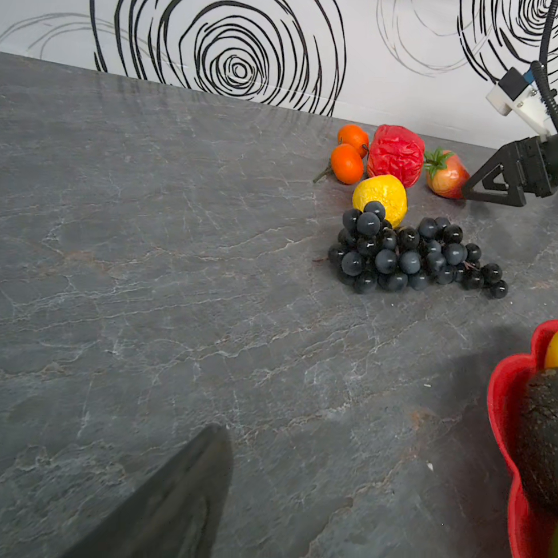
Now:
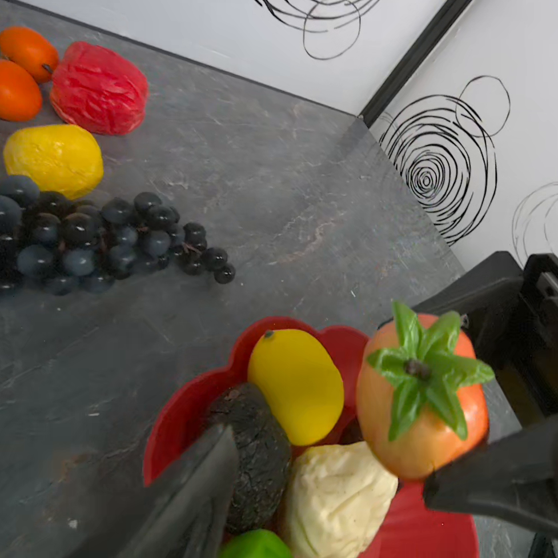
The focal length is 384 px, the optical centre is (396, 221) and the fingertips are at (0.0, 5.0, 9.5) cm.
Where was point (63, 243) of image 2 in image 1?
[398, 250]
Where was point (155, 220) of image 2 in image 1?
[450, 237]
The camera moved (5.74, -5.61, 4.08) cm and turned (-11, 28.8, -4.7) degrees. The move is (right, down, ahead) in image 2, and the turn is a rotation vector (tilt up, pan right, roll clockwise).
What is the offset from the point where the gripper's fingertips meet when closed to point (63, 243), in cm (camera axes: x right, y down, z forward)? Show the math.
Match in image 1: (398, 250)
Lens distortion: small
With the camera's turn undone = (398, 250) rotated by (11, -28.8, 4.7) degrees = (187, 164)
Shift in x = 187 - 63 = 124 px
Pixels from centre = 187 - 396 = -209 px
Depth = (focal length * move right - pixels from centre * move ahead) / shift = (384 * 5.74 - (-209) * 4.08) / 124 = (2204.16 - (-852.72)) / 124 = 3056.88 / 124 = 24.7 cm
Right of the camera = (x - centre x) * depth / focal length = (63 - 396) * 24.7 / 384 = -21.4 cm
Down from the camera = (y - centre y) * depth / focal length = (243 - 221) * 24.7 / 384 = 1.4 cm
From the fingertips = (right, down, depth) - fingertips = (-21.4, 1.4, 24.7) - (0.0, 5.0, 9.5) = (-21.4, -3.6, 15.2) cm
Between the fingers? no
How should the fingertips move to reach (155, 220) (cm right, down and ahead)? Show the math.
Match in image 1: (450, 237)
Lens distortion: small
With the camera's turn undone = (450, 237) rotated by (11, -28.8, 4.7) degrees = (251, 156)
Shift in x = 251 - 155 = 96 px
Pixels from centre = 251 - 396 = -145 px
Depth = (focal length * move right - pixels from centre * move ahead) / shift = (384 * 5.74 - (-145) * 4.08) / 96 = (2204.16 - (-591.6)) / 96 = 2795.76 / 96 = 29.1 cm
Right of the camera = (x - centre x) * depth / focal length = (155 - 396) * 29.1 / 384 = -18.3 cm
Down from the camera = (y - centre y) * depth / focal length = (220 - 221) * 29.1 / 384 = -0.1 cm
From the fingertips = (right, down, depth) - fingertips = (-18.3, -0.1, 29.1) - (0.0, 5.0, 9.5) = (-18.3, -5.1, 19.6) cm
Between the fingers? no
